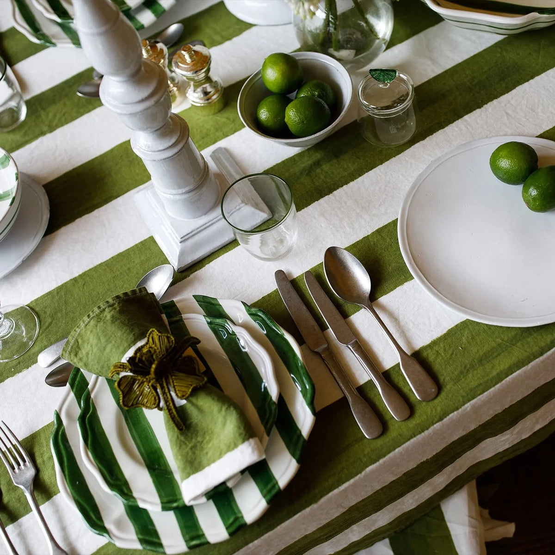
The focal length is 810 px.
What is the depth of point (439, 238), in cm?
88.7
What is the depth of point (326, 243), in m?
0.931
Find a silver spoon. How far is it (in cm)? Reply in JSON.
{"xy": [359, 295], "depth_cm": 87.3}
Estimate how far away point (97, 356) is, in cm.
82.3
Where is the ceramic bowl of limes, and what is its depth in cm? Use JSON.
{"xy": [308, 78], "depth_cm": 99.9}
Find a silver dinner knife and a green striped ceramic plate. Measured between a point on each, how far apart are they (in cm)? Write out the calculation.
Silver dinner knife: at (327, 356), depth ≈ 84.6 cm
Green striped ceramic plate: at (226, 500), depth ≈ 78.4 cm
Difference across the image ≈ 16.6 cm
Depth difference = 84.6 - 78.4 = 6.2 cm
Total distance = √(difference across the image² + depth difference²) = √(16.6² + 6.2²) = 17.7 cm
